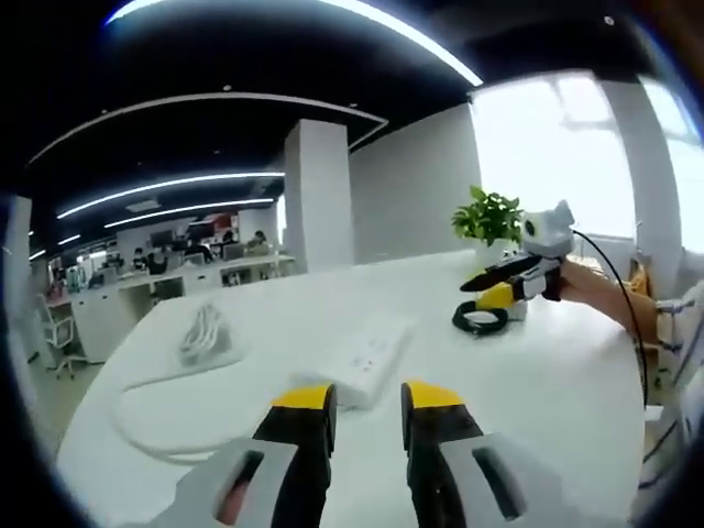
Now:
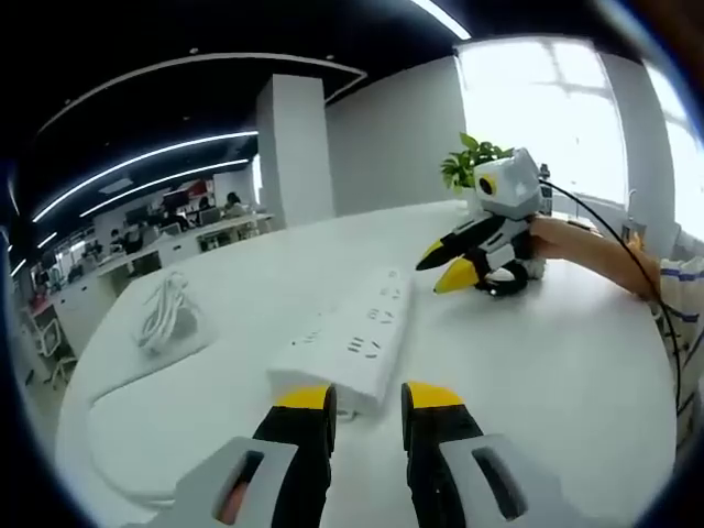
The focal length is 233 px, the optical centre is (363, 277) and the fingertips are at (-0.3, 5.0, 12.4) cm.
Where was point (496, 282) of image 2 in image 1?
[480, 323]
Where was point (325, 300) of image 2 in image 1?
[339, 337]
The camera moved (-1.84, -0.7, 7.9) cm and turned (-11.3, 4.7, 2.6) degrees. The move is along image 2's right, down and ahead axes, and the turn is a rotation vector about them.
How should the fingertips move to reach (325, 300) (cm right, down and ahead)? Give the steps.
In image 1: (339, 337)
Lens distortion: too large to triangulate
Depth by eye ~ 30.8 cm
Right of the camera = (x - centre x) * depth / focal length = (325 - 363) * 30.8 / 233 = -5.0 cm
Down from the camera = (y - centre y) * depth / focal length = (300 - 277) * 30.8 / 233 = 3.0 cm
From the fingertips = (right, down, depth) - fingertips = (-5.0, 3.0, 30.8) - (-0.3, 5.0, 12.4) = (-4.7, -2.0, 18.4) cm
Would the fingertips close on that exact spot? no
